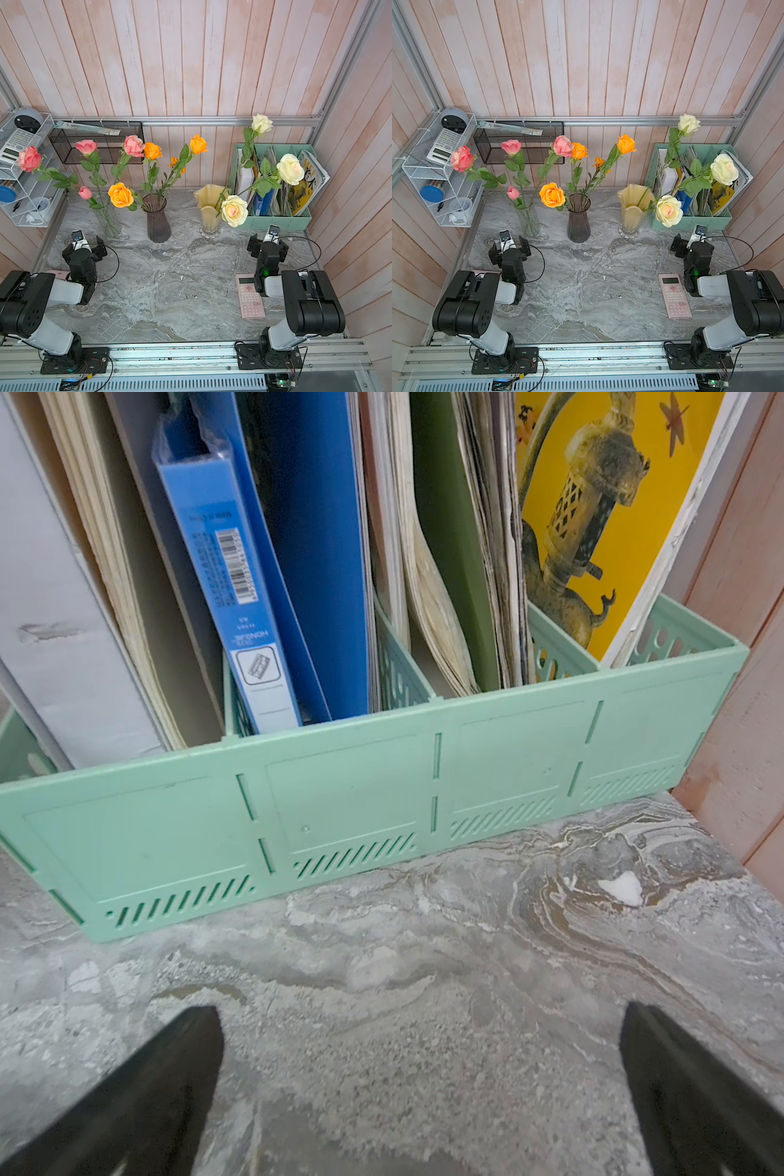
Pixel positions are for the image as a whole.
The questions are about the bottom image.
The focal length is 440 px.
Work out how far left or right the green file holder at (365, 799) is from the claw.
Left by 1.1 inches
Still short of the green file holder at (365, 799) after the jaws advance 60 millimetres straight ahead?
Yep
